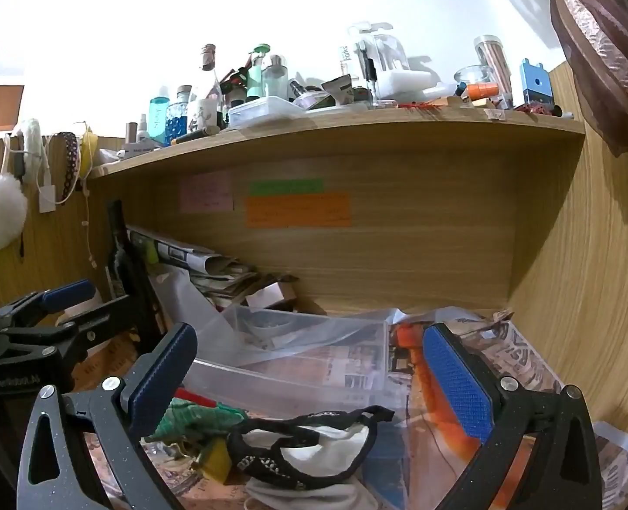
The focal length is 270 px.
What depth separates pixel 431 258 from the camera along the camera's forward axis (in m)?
0.450

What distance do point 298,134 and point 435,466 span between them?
14.75 inches

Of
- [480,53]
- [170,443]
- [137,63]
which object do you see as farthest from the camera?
[137,63]

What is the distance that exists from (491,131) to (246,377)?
38.8 centimetres

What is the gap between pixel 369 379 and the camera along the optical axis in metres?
0.356

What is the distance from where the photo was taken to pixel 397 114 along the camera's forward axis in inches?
8.64

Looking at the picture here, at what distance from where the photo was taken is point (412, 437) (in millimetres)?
236

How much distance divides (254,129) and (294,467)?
0.315 m

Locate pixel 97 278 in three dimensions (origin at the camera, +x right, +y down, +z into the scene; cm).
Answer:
(-42.4, 4.8, 39.9)

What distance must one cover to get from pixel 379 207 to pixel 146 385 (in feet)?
1.450

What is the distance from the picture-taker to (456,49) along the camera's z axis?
343mm

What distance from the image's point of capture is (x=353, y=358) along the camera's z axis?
40.6cm

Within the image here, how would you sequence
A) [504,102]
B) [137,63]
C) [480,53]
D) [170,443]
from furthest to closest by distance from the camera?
[137,63]
[480,53]
[504,102]
[170,443]

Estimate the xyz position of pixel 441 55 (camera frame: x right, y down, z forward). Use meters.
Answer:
(0.242, -0.373, 0.360)

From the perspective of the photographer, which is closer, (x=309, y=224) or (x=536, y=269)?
(x=536, y=269)

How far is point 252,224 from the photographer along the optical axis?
0.528 meters

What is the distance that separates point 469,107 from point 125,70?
0.948 m

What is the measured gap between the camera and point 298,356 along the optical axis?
1.363 feet

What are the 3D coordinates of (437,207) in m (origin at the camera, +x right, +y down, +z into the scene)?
(0.215, -0.081, 0.426)

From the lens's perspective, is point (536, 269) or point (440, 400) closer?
point (440, 400)

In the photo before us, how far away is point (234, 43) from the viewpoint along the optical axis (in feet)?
1.503

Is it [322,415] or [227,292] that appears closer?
[322,415]

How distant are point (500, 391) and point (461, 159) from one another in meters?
0.435
